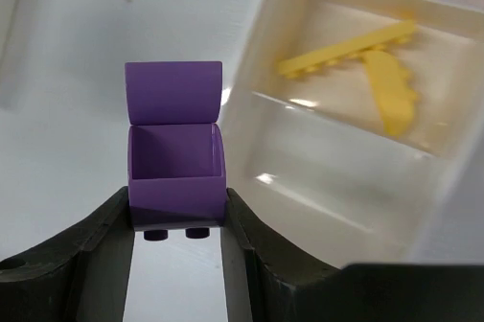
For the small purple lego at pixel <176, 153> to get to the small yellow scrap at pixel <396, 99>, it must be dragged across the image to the right.
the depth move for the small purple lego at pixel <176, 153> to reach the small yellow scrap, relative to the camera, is farther
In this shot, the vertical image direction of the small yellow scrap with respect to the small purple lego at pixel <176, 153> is up.
